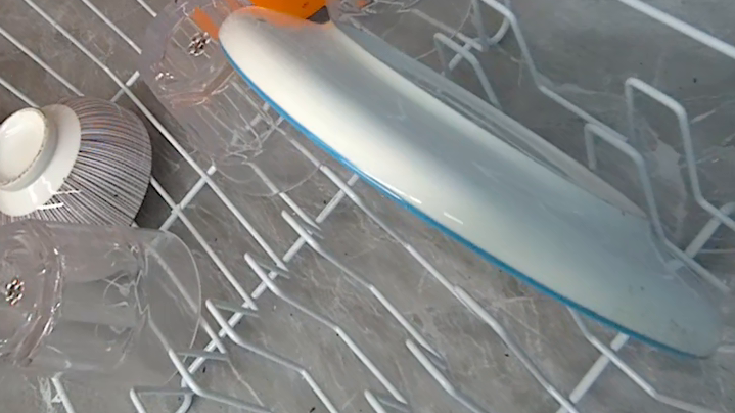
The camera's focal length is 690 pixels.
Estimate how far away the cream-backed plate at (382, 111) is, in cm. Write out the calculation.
Physical size ≈ 17.3 cm
Edge pixels: (227, 17), (721, 328)
Size in pixels = √((721 − 227)² + (328 − 17)²) = 584 px
Distance = focal length × physical size ÷ size in pixels = 690 × 17.3 ÷ 584 = 20.4 cm
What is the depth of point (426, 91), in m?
0.207
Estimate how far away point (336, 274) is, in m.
0.378
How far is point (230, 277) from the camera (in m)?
0.398
